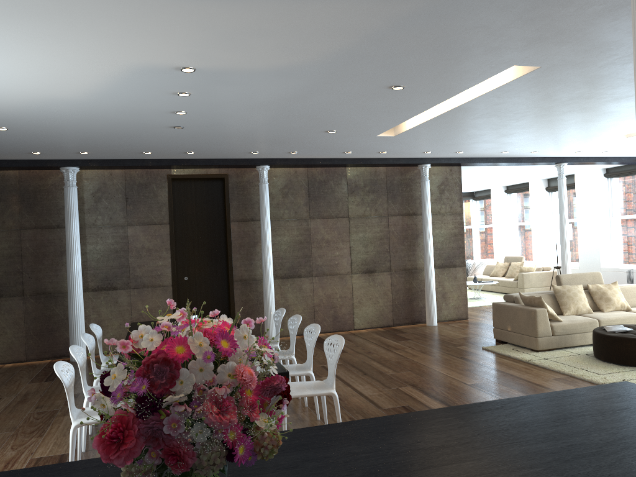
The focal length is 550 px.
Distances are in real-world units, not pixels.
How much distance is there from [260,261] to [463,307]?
397 cm

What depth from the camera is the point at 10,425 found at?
5.28 meters

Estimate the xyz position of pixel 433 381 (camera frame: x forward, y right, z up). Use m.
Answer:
(6.15, 1.29, -1.59)

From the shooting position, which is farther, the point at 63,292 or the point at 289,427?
the point at 63,292

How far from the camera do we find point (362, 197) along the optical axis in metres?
9.85

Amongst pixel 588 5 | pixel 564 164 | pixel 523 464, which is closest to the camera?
pixel 523 464

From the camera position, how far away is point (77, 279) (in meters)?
8.23

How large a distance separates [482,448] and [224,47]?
3.08 m

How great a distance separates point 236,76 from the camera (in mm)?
4494

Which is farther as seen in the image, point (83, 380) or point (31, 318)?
point (31, 318)

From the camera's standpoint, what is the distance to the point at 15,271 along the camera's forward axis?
828 cm

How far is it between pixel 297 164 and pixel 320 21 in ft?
18.7

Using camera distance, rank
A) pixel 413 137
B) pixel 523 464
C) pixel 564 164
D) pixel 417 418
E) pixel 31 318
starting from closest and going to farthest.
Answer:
pixel 523 464, pixel 417 418, pixel 413 137, pixel 31 318, pixel 564 164

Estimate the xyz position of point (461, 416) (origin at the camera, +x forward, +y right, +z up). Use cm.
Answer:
(210, 55, -68)

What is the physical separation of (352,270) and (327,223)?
951 mm

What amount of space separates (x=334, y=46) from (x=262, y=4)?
34.0 inches

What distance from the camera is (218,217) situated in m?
9.36

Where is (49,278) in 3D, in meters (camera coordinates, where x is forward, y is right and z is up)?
(8.42, -4.10, -0.61)

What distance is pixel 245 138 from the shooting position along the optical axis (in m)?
7.13

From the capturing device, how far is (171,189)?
893cm

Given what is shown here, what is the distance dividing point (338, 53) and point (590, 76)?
2.51 meters

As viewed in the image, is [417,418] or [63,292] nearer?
[417,418]

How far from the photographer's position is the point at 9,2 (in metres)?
2.98
